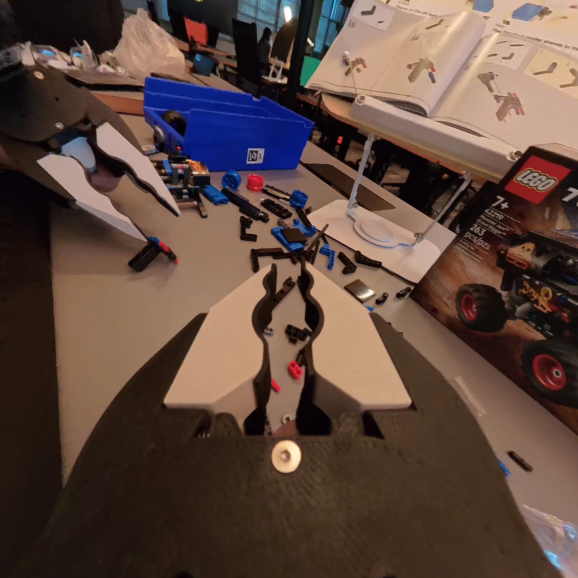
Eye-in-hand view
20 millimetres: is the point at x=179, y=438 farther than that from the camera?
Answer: Yep.
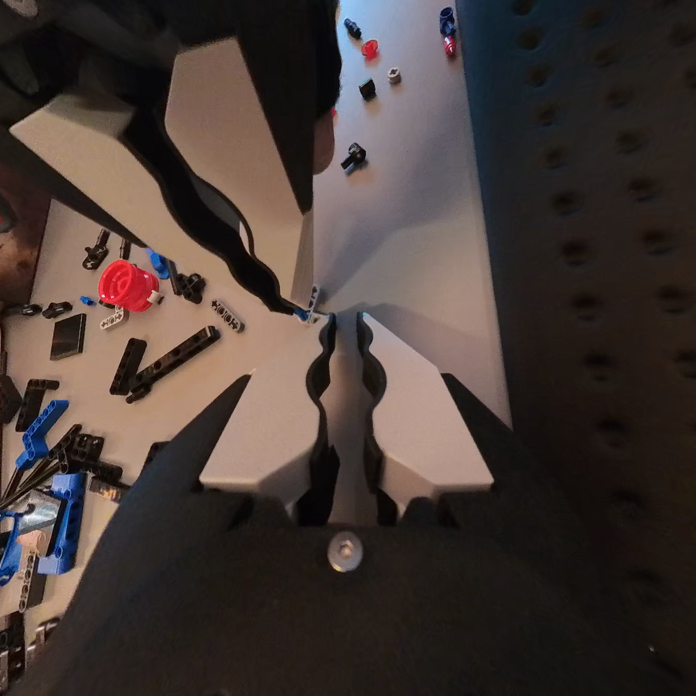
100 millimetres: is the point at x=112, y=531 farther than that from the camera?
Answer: Nope.
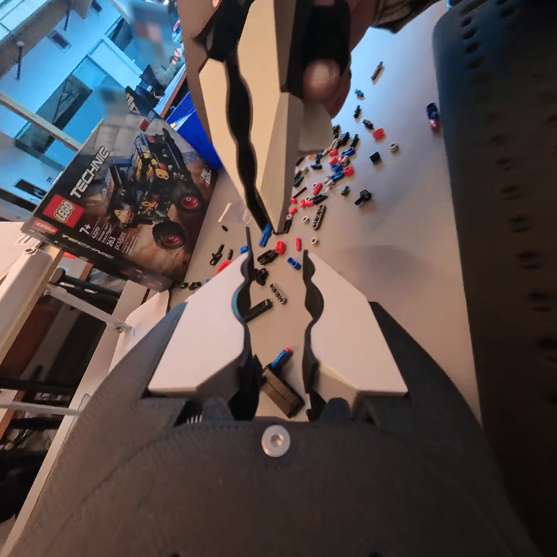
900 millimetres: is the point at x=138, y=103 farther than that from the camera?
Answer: Nope.
